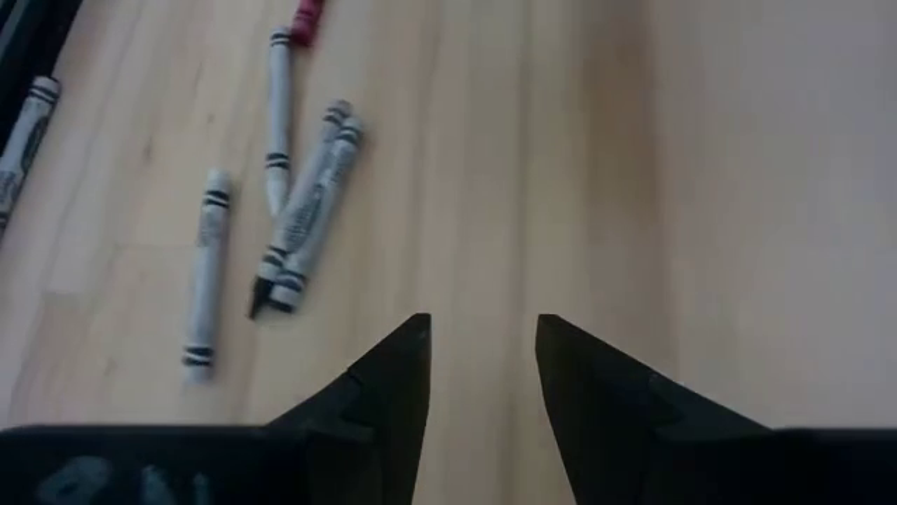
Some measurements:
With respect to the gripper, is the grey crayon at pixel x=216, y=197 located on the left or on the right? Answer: Left.
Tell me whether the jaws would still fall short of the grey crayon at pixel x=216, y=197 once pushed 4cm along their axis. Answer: Yep.
